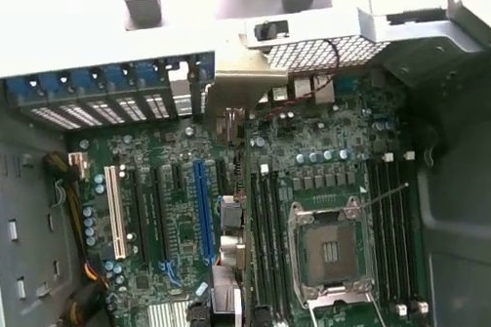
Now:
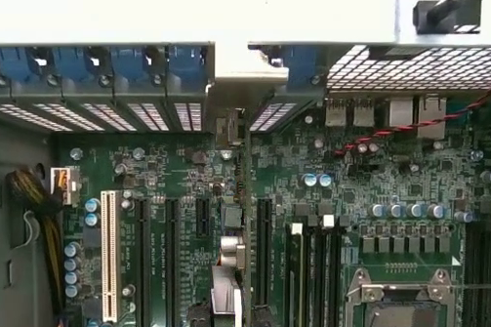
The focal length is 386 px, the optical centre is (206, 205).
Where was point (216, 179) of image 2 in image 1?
[184, 150]
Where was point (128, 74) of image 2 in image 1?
[114, 81]
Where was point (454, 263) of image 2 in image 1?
[362, 190]
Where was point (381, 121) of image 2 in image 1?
[292, 96]
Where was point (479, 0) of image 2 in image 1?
[287, 21]
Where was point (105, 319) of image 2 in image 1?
[117, 257]
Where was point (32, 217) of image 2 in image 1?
[60, 185]
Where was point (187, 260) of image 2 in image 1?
[171, 210]
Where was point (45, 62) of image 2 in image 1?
[65, 80]
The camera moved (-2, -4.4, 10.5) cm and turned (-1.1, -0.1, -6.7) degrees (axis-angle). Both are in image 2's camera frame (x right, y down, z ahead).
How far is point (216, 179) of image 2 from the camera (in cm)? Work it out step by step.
Same point in image 1: (184, 150)
Lens distortion: small
Without the rotation = (184, 150) rotated by (1.1, 0.1, 6.7) degrees = (192, 140)
Disparity in y = 140 - 179 = -39 px
Pixels from centre = 140 - 205 = -65 px
Depth = (focal length * move down - pixels from centre * move ahead) / disparity = (386 * (-4.4) - (-65) * 10.5) / (-39) = (-1698.4 - (-682.5)) / (-39) = -1015.9 / (-39) = 26.0 cm
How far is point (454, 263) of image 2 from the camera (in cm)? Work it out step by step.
Same point in image 1: (362, 190)
Lens distortion: small
Without the rotation = (362, 190) rotated by (1.1, 0.1, 6.7) degrees = (364, 201)
Disparity in x = 364 - 454 = -90 px
Pixels from centre = 364 - 206 = 158 px
Depth = (focal length * move right - pixels from centre * move ahead) / disparity = (386 * (-2) - 158 * 10.5) / (-90) = (-772 - 1659) / (-90) = -2431 / (-90) = 27.0 cm
